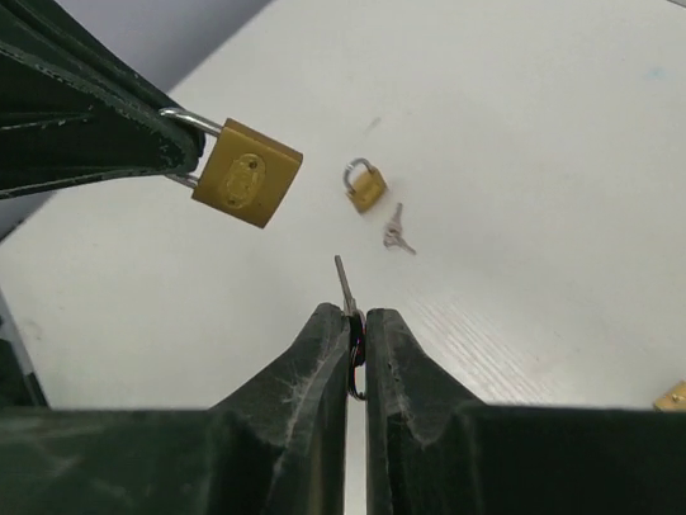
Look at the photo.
Q: Is the distance from the camera to the surface at [129, 36] smaller than the distance from the camera to the surface at [280, 242]? Answer yes or no.
A: no
Q: Tell me how far into the scene the surface at [348, 76] sits, measured from the camera. [millimeters] A rough figure will do.
A: 597
Q: Checking: how far is the surface at [515, 187] from my camera right now? [millimeters] A rough figure will do.
A: 470
Q: Which has the larger depth value, the surface at [492, 193] or the surface at [316, 37]?
A: surface at [316, 37]
Q: how far away is the surface at [204, 242] from the camera in this shot
[millimeters] A rough figure will do.
A: 570
